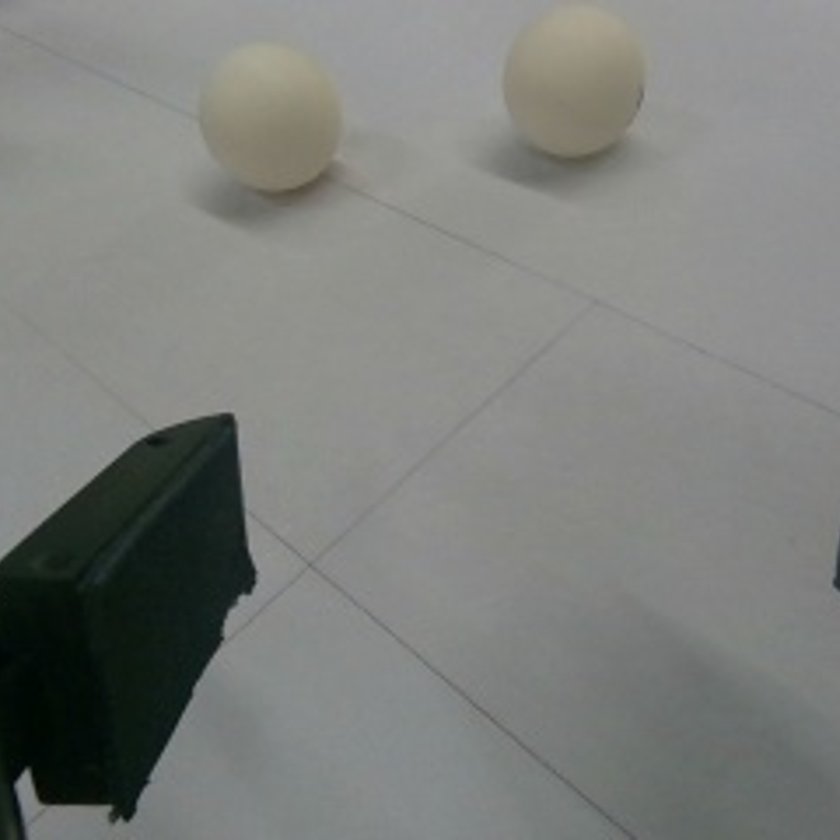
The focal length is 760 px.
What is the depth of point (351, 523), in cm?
15.0
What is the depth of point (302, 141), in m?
0.210
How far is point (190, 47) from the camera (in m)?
0.305
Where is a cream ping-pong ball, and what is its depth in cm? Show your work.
Pixel: (267, 99)
Edges: (224, 165), (321, 68)
Apparent size = sqrt((321 - 224)**2 + (165 - 68)**2) = 137 px
Real size ~ 3.8 cm
Depth = focal length * real size / apparent size = 760 * 3.8 / 137 = 21.1 cm
